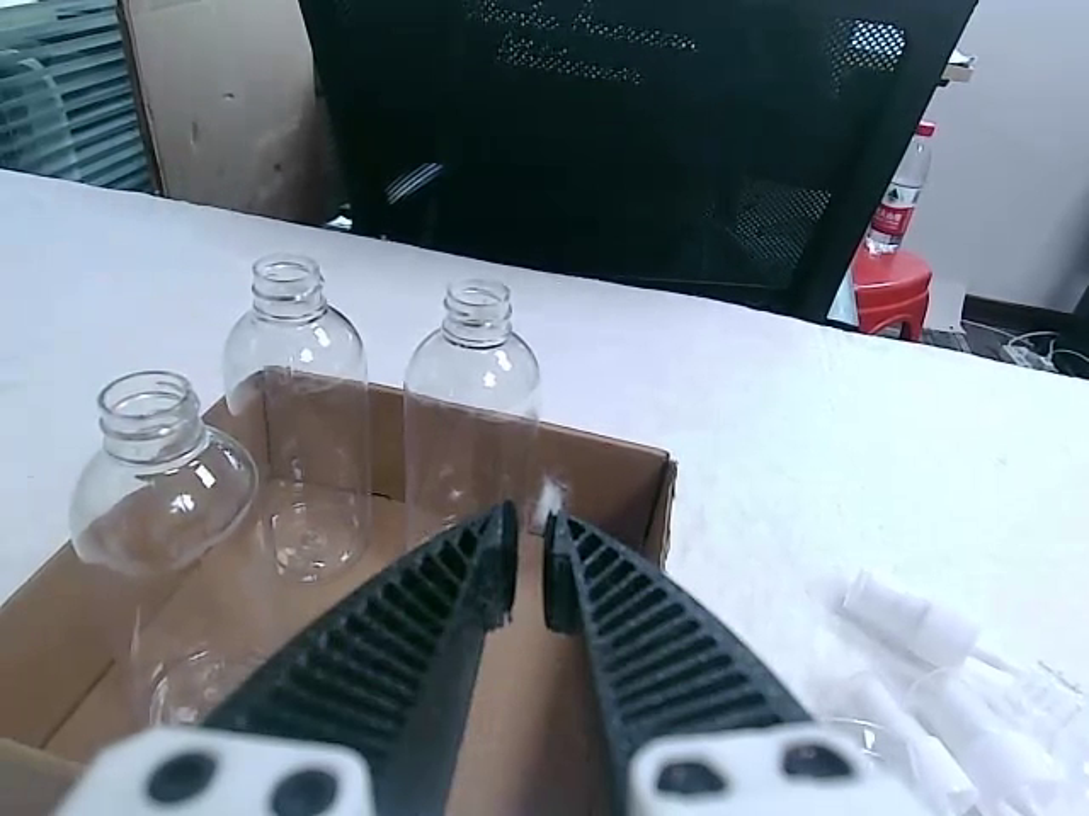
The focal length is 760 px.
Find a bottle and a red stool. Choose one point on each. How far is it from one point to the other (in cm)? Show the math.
Bottle: pixel (473, 373), depth ≈ 22.8 cm
Red stool: pixel (890, 281), depth ≈ 140.8 cm
Difference across the image ≈ 66.8 cm
Depth difference = 140.8 - 22.8 = 118.0 cm
Straight-line distance = √(difference across the image² + depth difference²) = √(66.8² + 118.0²) = 135.6 cm
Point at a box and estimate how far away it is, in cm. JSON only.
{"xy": [531, 755], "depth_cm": 23.5}
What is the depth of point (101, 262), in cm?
45.2
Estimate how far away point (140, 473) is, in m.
0.167
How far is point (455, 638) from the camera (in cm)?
10.4
